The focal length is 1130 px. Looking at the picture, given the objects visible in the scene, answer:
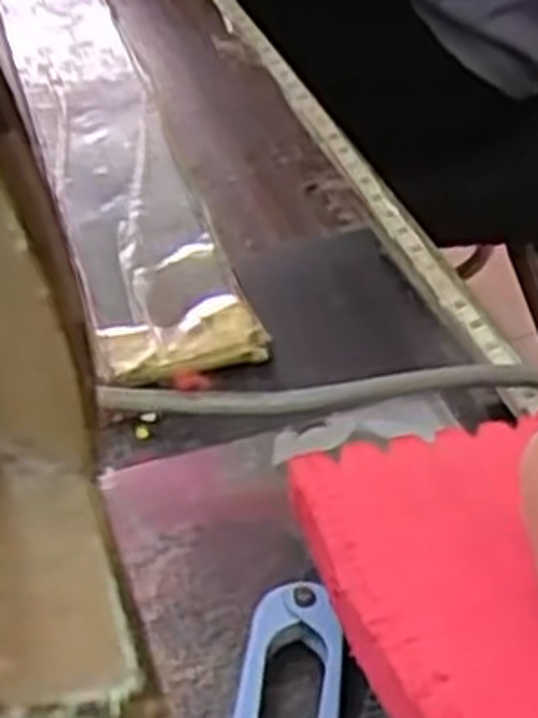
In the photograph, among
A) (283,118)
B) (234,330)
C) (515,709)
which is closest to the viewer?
(515,709)

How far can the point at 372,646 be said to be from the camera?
19.9 cm

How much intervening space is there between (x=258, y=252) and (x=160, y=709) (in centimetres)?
15.6

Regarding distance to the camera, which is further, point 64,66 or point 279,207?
point 64,66

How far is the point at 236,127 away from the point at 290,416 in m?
0.155

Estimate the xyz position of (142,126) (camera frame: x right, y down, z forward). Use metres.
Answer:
(-0.041, -0.076, 0.385)

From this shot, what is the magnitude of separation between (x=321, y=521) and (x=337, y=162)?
17.8 centimetres

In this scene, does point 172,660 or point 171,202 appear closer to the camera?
point 172,660

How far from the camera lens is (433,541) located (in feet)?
0.730

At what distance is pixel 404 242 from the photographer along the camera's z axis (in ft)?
1.122

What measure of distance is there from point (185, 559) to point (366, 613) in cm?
5.8

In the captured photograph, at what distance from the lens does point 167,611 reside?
0.237 meters

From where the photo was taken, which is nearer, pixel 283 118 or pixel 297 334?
pixel 297 334

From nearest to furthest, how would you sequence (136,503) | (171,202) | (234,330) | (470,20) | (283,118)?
(136,503), (234,330), (171,202), (283,118), (470,20)

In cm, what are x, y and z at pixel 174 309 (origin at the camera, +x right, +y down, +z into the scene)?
(-2.5, -1.3, 30.9)

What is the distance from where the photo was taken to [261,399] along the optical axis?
27.5cm

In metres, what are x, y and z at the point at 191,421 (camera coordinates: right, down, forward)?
(-0.019, 0.015, 0.276)

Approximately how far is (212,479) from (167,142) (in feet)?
0.511

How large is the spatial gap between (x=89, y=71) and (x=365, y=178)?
0.386 feet

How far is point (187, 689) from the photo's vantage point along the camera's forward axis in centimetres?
22.2

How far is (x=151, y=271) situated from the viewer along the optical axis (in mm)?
321

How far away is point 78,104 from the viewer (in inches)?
15.89

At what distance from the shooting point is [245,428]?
27.5cm
